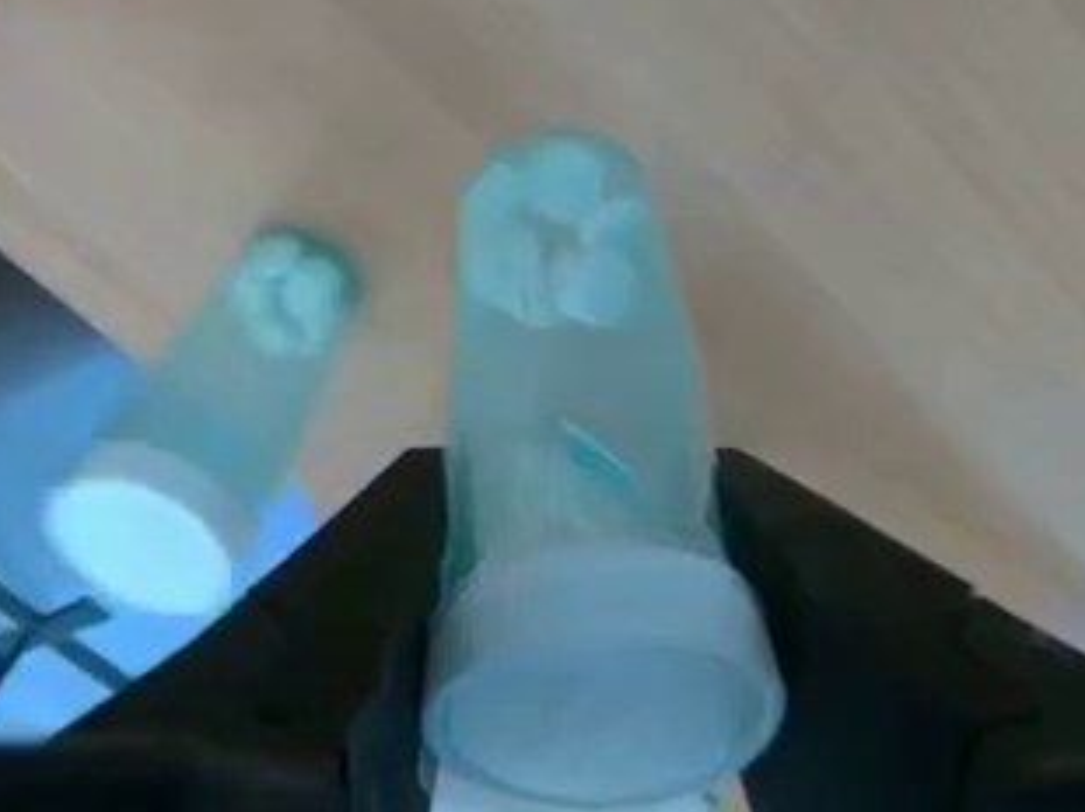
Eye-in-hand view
Input: How long would the pale greenish medicine bottle at (x=152, y=516) be if I held it up to a ruler in cm? No need to be exact. Return JSON.
Output: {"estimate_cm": 7}
Input: is the pale greenish medicine bottle at (x=152, y=516) thinner than 3.7 cm across
Return JSON.
Output: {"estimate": true}
